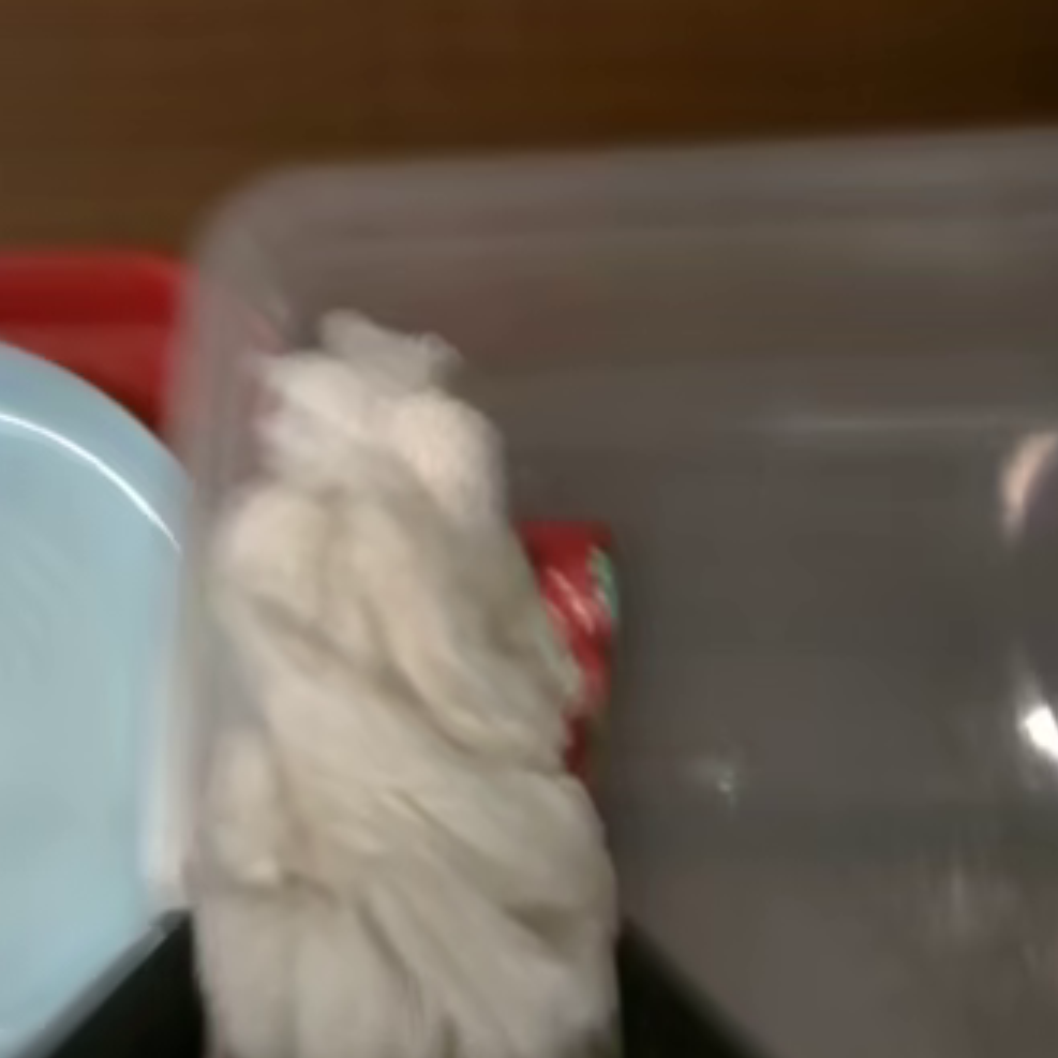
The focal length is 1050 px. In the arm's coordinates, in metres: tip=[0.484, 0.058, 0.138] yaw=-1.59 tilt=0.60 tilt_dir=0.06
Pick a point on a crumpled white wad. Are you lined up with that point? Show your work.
Crumpled white wad: at (406, 802)
Where the gripper would land if lowered vertically: (393, 958)
Offset right in the picture ≈ 0.002 m
Offset up in the picture ≈ 0.015 m
Picture right, in the arm's axes = (cos(yaw), sin(yaw)) = (cos(-1.59), sin(-1.59)) = (-0.019, -1.000)
Picture up, in the arm's axes = (-sin(yaw), cos(yaw)) = (1.000, -0.019)
Move = offset right * picture right + offset up * picture up = 0.002 * (-0.019, -1.000) + 0.015 * (1.000, -0.019) = (0.015, -0.002) m
Target = tip + move = (0.484, 0.058) + (0.015, -0.002) = (0.499, 0.056) m
Length of the move = sqrt(0.015^2 + (-0.002)^2) = 0.015 m
Lined up (within 0.02 m)? 0.015 < 0.02, so yes
